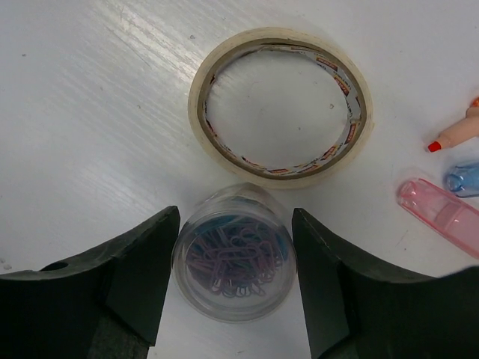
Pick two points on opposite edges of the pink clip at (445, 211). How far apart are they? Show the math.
Physical size ≈ 2.5 cm
Edge pixels: (434, 229), (456, 196)
Size in the image = √((456 − 434)² + (229 − 196)²) = 40 px
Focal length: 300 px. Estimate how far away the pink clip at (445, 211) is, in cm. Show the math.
Distance = focal length × physical size / size in the image = 300 × 2.5 / 40 = 18.8 cm
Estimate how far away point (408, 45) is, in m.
0.167
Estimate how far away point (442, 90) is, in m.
0.174
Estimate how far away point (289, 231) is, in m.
0.187
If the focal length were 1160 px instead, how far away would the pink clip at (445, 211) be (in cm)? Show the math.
Distance = focal length × physical size / size in the image = 1160 × 2.5 / 40 = 72.5 cm
